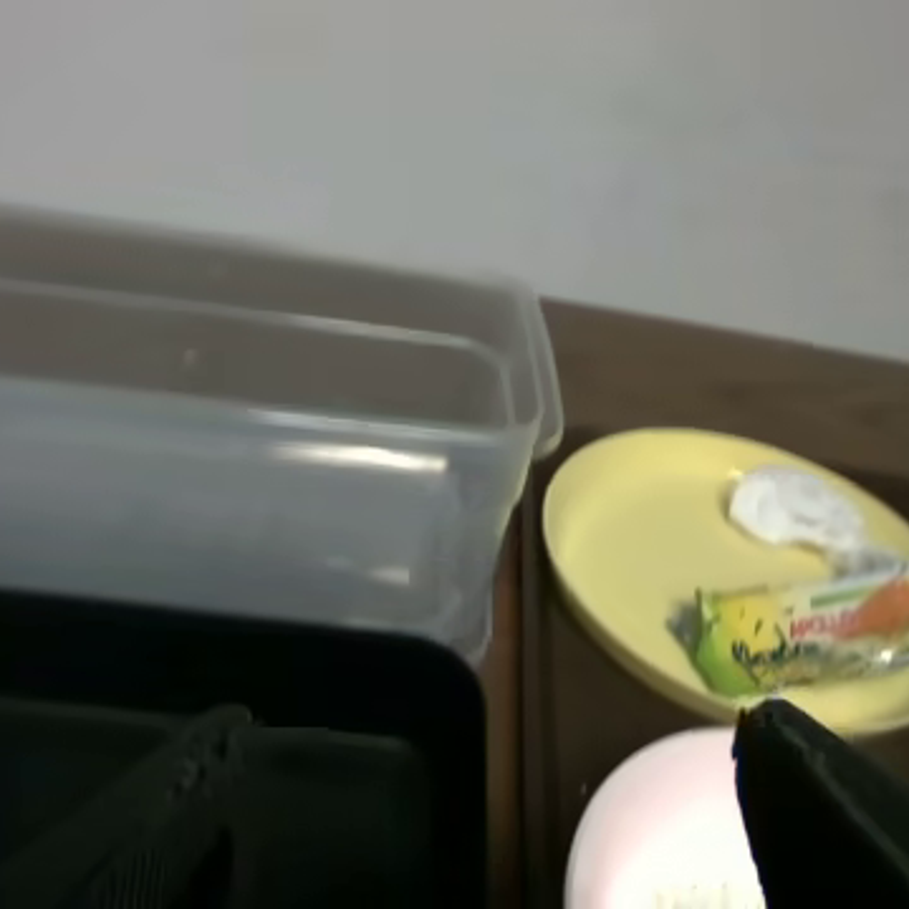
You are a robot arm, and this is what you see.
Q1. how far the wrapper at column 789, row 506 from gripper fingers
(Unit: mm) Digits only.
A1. 323

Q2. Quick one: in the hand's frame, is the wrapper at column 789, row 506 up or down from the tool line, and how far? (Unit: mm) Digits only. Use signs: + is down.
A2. 119

